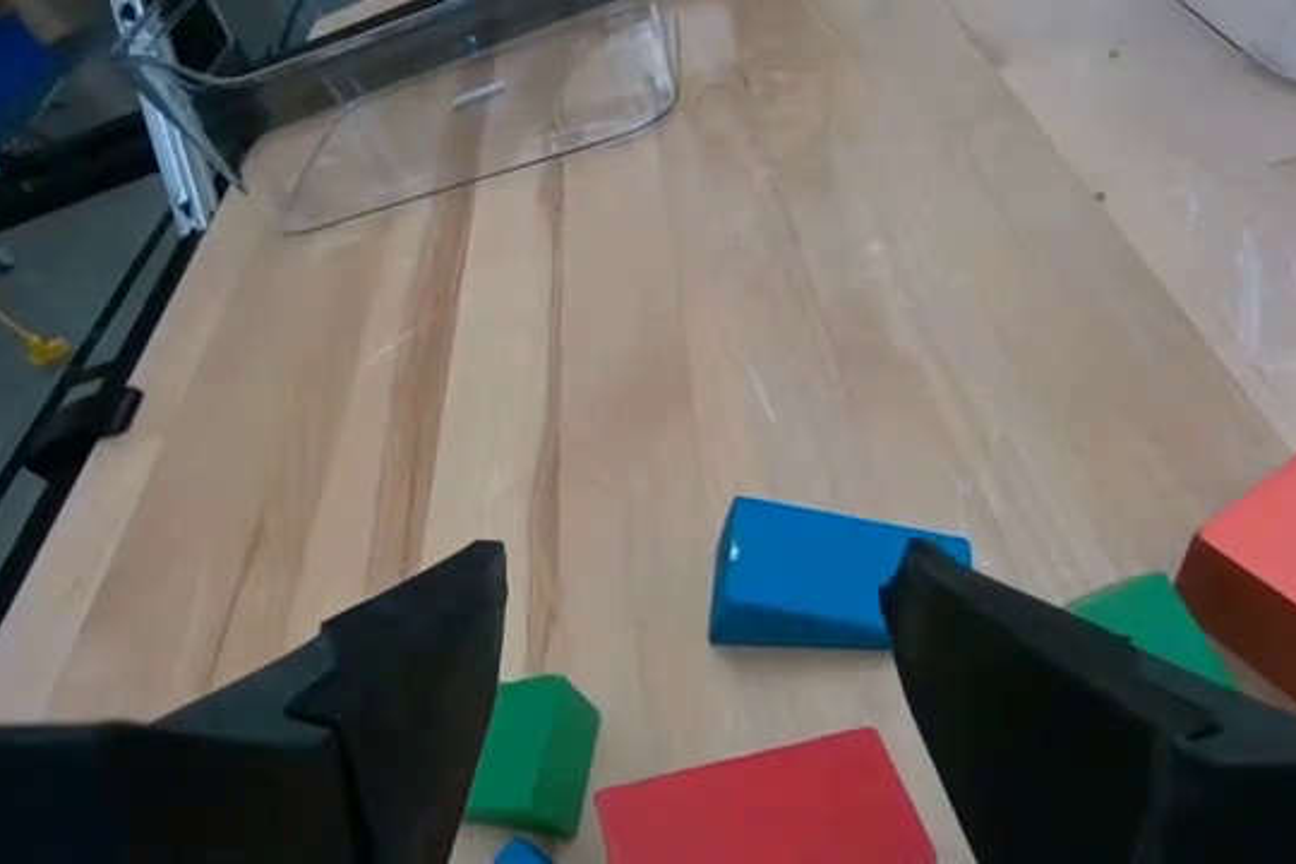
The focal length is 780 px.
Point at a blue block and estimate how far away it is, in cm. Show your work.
Position in the image: (807, 562)
Edges: (831, 646), (850, 516)
Span in the image = sqrt((850 - 831)^2 + (646 - 516)^2) = 131 px
True span: about 3.2 cm
Depth = focal length * true span / span in the image = 780 * 3.2 / 131 = 19.1 cm
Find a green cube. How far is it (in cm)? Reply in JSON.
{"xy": [541, 740], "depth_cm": 17.4}
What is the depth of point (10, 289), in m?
2.73
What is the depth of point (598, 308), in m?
0.30
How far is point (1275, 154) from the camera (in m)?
0.24
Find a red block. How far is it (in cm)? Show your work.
Position in the image: (802, 802)
Edges: (596, 796), (908, 796)
Span in the image = 908 - 596 = 312 px
True span: about 6.4 cm
Depth = focal length * true span / span in the image = 780 * 6.4 / 312 = 16.0 cm
